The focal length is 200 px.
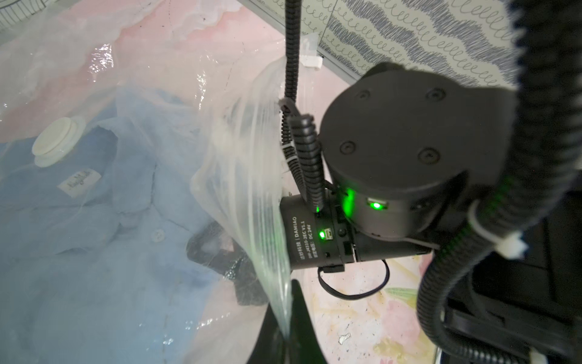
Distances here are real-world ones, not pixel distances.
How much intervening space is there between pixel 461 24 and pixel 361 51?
15.9 cm

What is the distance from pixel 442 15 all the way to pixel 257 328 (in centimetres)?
48.7

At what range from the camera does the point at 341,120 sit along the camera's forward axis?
0.272ft

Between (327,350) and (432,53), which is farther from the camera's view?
(432,53)

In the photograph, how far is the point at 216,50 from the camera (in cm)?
33.9

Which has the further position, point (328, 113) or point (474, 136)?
point (328, 113)

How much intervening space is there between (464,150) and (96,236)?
31.3cm

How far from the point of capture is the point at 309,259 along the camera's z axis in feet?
0.46

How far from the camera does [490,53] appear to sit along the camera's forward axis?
322 mm

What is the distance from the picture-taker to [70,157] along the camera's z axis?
23.9cm

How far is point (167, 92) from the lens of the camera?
0.30 meters

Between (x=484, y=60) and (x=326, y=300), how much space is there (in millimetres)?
431

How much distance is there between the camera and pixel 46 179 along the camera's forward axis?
22.7 cm

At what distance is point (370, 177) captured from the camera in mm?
68

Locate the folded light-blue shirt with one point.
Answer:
(94, 252)

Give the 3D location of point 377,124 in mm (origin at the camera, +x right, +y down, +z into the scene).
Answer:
(34, -19, 77)

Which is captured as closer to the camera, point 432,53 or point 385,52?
point 432,53

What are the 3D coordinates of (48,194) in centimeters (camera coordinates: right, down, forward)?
(-26.2, 1.8, 22.2)
